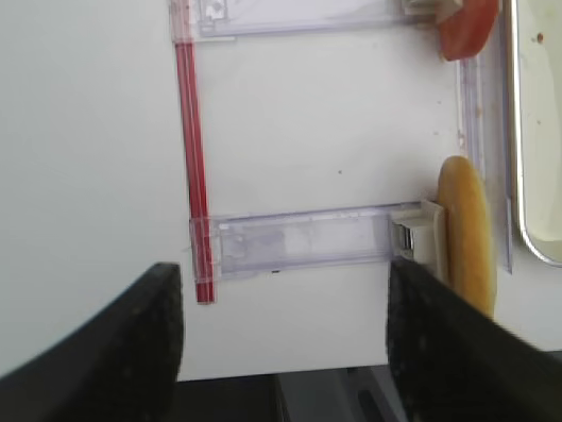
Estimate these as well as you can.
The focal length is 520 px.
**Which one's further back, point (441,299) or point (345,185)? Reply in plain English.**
Probably point (345,185).

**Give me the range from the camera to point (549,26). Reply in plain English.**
Roughly 30.3cm from the viewpoint.

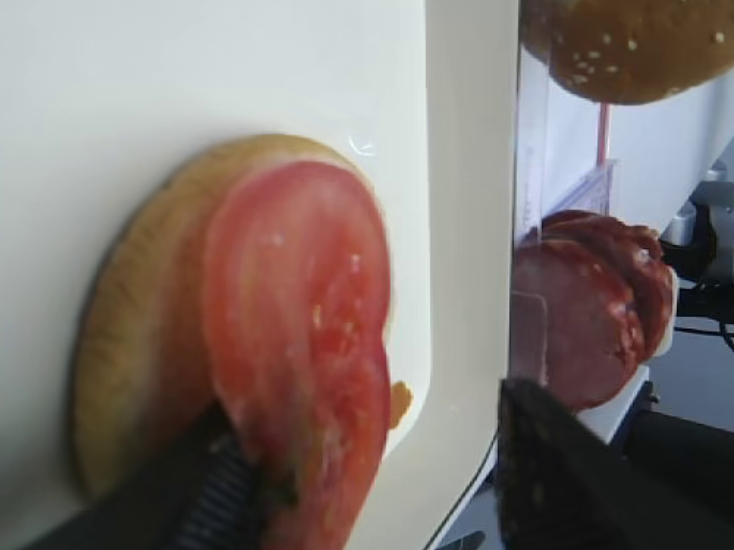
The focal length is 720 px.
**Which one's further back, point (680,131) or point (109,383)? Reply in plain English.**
Probably point (680,131).

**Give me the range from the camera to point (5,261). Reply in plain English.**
Roughly 10.8cm from the viewpoint.

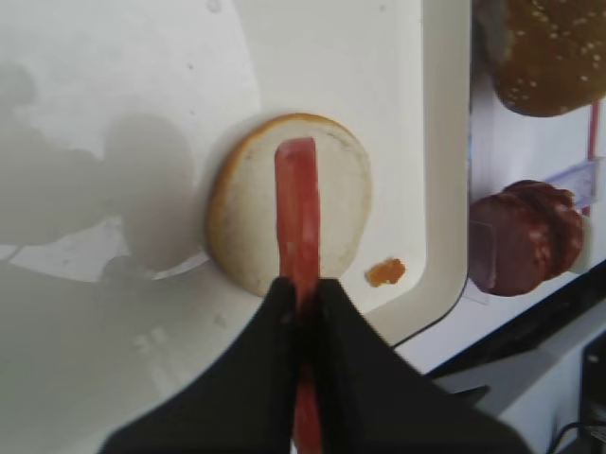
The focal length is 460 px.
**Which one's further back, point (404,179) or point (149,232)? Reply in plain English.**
Probably point (404,179).

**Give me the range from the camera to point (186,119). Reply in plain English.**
Roughly 18.8cm from the viewpoint.

